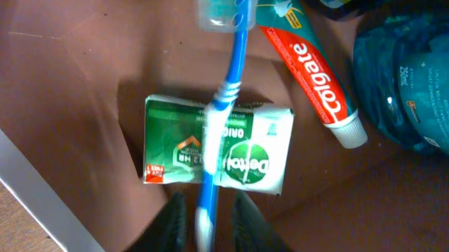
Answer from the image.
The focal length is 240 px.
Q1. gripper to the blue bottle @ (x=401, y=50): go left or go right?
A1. Right.

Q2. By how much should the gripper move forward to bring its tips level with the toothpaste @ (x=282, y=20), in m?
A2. 0.074 metres.

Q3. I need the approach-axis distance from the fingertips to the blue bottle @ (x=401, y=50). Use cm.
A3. 5.2 centimetres.

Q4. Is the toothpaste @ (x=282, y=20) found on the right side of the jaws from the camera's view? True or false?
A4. True.

